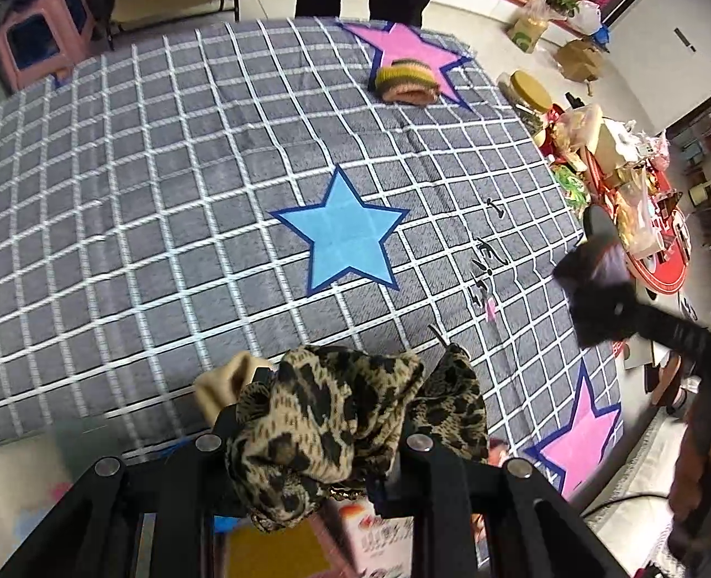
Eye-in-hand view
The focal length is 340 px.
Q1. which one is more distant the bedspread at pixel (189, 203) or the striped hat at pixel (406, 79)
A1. The striped hat.

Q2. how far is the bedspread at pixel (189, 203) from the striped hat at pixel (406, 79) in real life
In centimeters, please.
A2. 29.1 cm.

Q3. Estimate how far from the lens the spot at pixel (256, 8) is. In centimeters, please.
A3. 105.1 cm.

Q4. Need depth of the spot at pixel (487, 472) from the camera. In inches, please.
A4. 2.9 in.

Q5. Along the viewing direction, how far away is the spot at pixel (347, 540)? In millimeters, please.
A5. 196 mm.

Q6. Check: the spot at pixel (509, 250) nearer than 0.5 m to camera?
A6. Yes.

